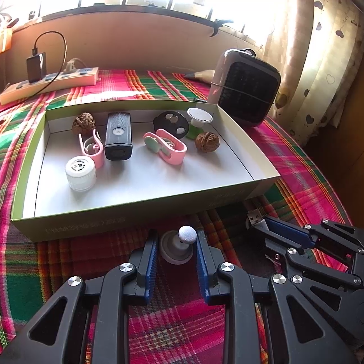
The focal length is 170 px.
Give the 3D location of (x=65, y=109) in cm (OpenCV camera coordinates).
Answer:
(-13.5, -8.7, 15.6)

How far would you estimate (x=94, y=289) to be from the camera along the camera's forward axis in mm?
62

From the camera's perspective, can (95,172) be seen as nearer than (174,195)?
No

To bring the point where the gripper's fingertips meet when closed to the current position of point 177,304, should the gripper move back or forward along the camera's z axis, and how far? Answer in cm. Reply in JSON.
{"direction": "back", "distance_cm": 3.0}

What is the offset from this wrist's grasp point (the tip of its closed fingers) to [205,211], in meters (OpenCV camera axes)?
(0.027, -0.014, 0.028)

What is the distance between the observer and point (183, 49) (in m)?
0.447

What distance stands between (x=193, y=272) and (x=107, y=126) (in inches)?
6.38

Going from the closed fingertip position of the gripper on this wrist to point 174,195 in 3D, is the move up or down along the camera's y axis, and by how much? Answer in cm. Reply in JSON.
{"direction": "up", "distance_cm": 3.2}

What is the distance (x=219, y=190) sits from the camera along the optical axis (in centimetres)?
13.1

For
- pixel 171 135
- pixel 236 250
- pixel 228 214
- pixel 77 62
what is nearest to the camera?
pixel 236 250

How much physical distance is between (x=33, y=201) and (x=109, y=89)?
0.868ft

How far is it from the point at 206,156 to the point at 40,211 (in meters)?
0.187

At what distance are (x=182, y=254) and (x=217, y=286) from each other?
4.6 centimetres

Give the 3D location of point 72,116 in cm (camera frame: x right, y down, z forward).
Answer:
(-13.1, -8.2, 16.7)

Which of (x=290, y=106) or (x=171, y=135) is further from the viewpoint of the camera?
(x=290, y=106)

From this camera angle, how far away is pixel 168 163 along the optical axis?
18.3cm

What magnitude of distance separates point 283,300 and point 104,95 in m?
0.347

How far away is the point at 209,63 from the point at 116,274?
656 mm

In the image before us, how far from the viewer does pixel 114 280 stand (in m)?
0.065

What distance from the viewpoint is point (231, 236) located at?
14.6 cm

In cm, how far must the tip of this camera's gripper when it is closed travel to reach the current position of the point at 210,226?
3.6

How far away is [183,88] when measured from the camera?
1.226 ft

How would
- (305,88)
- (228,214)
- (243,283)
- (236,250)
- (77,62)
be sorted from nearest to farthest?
(243,283) < (236,250) < (228,214) < (77,62) < (305,88)

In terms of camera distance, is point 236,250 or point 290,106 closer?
point 236,250

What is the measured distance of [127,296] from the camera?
0.203 feet

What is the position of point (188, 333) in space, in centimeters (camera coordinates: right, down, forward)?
(0.6, 10.4, 8.5)

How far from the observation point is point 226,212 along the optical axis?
0.530 feet
